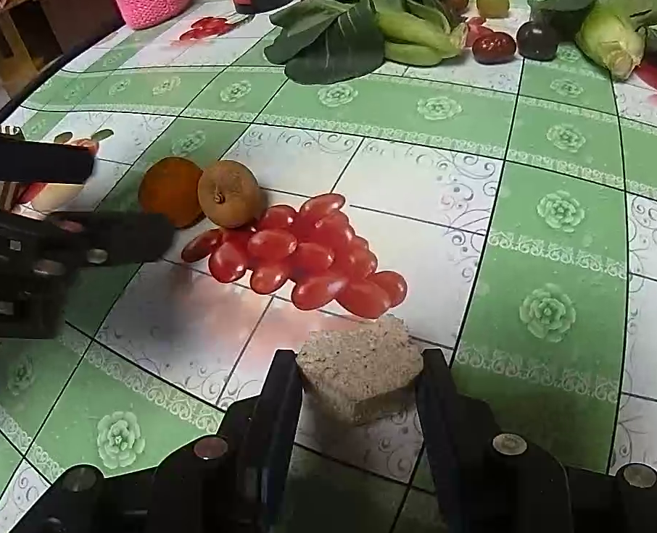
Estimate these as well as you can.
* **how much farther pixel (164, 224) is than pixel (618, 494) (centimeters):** 9
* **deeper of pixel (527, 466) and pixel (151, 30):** pixel (151, 30)
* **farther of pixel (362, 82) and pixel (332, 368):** pixel (362, 82)
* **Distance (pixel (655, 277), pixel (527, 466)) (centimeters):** 12
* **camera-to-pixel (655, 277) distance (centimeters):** 14
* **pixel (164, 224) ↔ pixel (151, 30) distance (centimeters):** 35
